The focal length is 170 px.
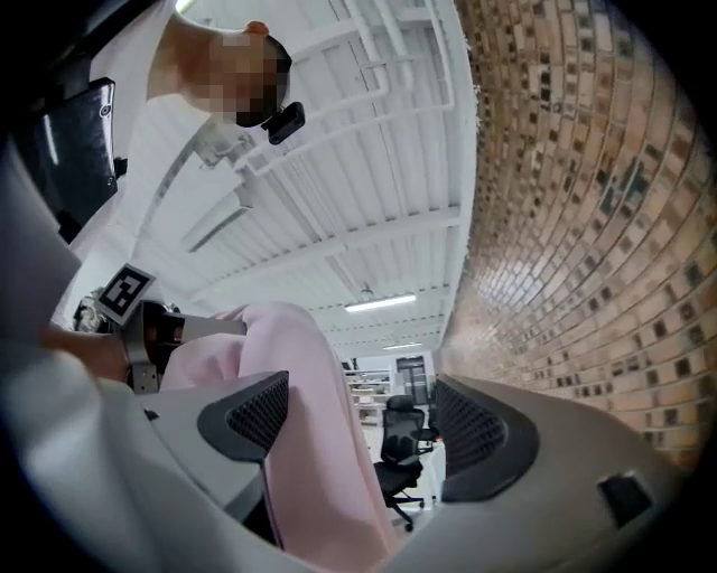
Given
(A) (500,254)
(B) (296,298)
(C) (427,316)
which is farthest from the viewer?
(C) (427,316)

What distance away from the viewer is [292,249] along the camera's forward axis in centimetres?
226.0

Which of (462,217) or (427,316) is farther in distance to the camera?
(427,316)

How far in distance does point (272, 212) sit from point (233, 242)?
3.014 feet

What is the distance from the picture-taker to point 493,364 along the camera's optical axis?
4.241ft

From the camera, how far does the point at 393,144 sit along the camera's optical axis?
3.880 ft

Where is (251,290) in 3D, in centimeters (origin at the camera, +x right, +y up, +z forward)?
(-229.0, 1.6, 316.7)

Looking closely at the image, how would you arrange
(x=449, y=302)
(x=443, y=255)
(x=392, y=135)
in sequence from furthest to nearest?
(x=449, y=302)
(x=443, y=255)
(x=392, y=135)

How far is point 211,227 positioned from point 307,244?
120.8cm

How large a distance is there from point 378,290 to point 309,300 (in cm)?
148.2

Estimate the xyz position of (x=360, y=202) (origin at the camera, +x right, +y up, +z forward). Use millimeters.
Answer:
(-14, 956, 1687)

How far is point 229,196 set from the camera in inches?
48.42

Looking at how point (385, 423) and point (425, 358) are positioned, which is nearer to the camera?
point (385, 423)

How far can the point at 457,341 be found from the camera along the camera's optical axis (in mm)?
2751

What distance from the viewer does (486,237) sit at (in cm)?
110.4

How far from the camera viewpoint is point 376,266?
260.5 centimetres

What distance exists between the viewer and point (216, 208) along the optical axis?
1303 mm

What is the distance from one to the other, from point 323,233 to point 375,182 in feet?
2.960

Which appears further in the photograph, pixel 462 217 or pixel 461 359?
pixel 461 359

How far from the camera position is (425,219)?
1727 millimetres

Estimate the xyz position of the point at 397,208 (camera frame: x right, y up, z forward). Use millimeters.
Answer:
(396, 917, 1749)

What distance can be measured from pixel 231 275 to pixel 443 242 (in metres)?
3.627

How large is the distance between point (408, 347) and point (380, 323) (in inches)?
71.58
